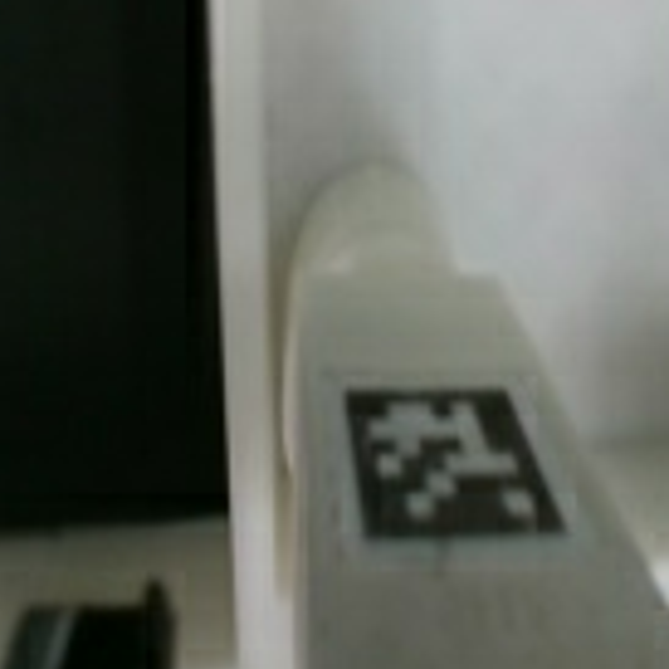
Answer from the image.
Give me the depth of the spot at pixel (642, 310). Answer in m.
0.154 meters
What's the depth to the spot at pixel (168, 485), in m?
0.158 meters
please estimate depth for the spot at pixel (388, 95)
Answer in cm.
14.3 centimeters
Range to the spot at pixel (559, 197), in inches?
5.9 inches
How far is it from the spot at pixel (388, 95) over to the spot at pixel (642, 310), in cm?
5.7 centimeters
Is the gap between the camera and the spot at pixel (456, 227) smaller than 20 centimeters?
Yes
